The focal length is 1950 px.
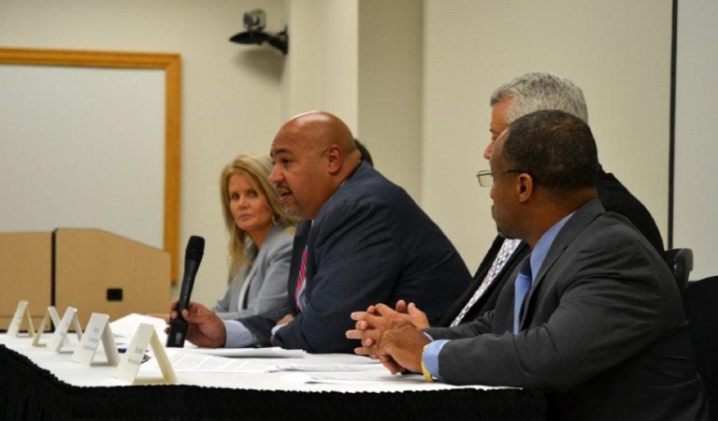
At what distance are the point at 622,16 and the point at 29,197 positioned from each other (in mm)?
8867

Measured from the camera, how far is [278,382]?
3.35m

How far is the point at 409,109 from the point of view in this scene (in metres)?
9.66

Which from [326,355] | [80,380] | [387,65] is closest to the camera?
[80,380]

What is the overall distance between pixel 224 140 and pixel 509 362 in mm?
11973

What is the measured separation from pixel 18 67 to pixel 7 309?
524cm

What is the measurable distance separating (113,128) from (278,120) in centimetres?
131

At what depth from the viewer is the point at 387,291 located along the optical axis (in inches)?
203

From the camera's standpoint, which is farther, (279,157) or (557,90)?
(279,157)

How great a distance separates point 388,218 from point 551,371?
7.50 ft

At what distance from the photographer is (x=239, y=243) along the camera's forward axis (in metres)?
7.88

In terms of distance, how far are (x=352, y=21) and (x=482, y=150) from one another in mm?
1717

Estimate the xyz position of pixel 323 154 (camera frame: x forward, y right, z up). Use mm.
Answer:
(5855, -108, 167)

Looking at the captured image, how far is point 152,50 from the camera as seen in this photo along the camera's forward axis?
14.8m

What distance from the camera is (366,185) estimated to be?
220 inches

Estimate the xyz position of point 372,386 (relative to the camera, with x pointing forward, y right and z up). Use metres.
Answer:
(3.28, 0.02, -0.30)

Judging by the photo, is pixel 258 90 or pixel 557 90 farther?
pixel 258 90

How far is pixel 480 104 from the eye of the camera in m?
8.55

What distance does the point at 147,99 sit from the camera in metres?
14.8

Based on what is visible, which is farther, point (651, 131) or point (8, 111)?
point (8, 111)

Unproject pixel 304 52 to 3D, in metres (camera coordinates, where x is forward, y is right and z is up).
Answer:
(13.82, -0.39, 1.12)

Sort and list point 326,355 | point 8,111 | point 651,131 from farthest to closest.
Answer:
point 8,111, point 651,131, point 326,355

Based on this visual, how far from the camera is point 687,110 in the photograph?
17.6 feet
